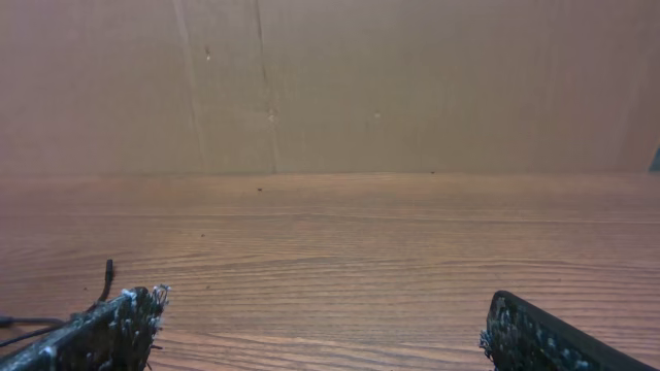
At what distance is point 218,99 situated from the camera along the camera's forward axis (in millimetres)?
614

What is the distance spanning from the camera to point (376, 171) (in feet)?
2.085

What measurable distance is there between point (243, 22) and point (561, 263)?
569 mm

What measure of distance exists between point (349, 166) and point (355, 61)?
0.189m

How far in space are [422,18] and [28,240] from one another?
2.235ft

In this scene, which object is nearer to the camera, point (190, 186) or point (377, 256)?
point (377, 256)

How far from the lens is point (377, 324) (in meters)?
0.316

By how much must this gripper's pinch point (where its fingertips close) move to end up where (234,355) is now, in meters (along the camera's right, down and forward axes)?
(-0.082, 0.117, 0.200)

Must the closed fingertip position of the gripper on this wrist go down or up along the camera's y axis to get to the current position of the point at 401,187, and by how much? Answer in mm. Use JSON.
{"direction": "up", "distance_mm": 30}

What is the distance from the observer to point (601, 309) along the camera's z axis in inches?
12.34

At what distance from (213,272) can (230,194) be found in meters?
0.211

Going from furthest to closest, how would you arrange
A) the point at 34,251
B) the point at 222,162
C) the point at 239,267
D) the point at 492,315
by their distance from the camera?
the point at 222,162, the point at 34,251, the point at 239,267, the point at 492,315

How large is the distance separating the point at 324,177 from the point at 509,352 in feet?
1.799

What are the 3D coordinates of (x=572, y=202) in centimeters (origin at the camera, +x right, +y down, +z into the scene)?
(36.4, 2.7, 49.1)

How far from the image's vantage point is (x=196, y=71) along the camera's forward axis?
59.7cm

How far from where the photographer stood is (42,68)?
627mm

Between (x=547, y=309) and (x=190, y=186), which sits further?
(x=190, y=186)

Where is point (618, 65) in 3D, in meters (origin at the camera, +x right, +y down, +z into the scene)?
(0.451, -0.184, 0.514)

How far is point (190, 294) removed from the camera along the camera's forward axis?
0.367 m

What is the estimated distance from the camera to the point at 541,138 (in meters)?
0.575

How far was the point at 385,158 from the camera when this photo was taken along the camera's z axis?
0.623 metres

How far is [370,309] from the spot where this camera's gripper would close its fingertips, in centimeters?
25.7

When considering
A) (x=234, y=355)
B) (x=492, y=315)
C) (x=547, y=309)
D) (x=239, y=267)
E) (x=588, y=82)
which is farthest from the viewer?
(x=588, y=82)

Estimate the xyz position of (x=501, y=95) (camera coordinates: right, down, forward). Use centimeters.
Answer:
(29.0, -14.8, 55.3)

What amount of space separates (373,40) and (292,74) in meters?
0.148

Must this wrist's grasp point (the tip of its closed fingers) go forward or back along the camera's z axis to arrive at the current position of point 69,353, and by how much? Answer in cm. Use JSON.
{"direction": "back", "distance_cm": 3.3}

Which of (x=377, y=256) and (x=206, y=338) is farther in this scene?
(x=377, y=256)
